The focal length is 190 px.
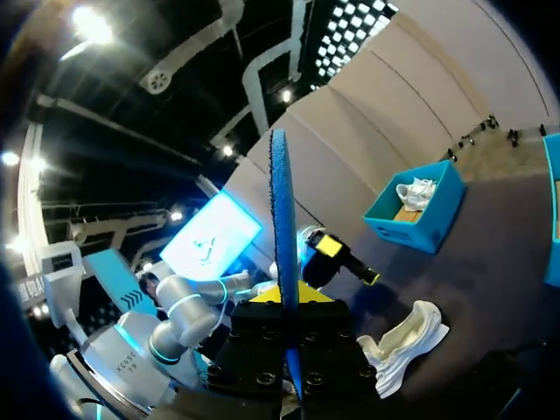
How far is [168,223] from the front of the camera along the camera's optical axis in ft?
14.992

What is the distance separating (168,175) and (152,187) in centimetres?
56.1

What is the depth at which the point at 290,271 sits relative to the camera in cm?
8.0

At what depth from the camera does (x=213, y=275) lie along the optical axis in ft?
5.646

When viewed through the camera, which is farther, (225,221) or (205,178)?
(205,178)

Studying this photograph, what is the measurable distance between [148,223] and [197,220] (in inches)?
157.93

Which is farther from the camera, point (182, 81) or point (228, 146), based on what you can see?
point (228, 146)

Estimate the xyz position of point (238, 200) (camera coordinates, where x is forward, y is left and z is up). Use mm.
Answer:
(2134, 648, 173)

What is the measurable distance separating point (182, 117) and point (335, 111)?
3.445m

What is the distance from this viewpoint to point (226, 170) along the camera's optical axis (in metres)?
5.079

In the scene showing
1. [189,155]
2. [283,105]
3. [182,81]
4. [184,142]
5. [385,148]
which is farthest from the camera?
[283,105]

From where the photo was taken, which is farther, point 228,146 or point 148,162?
point 228,146

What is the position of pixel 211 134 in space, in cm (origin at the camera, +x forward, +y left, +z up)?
(441.0, 226.0, 225.0)

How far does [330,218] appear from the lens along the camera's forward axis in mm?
2028

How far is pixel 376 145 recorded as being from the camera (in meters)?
1.965

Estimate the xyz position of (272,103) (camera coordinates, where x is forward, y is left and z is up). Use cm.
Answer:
(476.3, 60.2, 333.4)

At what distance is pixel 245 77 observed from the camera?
345.6cm

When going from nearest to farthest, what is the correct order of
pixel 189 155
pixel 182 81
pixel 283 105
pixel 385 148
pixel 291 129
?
pixel 291 129
pixel 385 148
pixel 182 81
pixel 189 155
pixel 283 105

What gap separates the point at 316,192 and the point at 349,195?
0.367 metres

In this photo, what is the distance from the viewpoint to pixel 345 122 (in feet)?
6.245

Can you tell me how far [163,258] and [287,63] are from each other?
5341mm

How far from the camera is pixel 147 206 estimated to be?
3.941 metres

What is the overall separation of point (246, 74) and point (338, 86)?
2.875 m
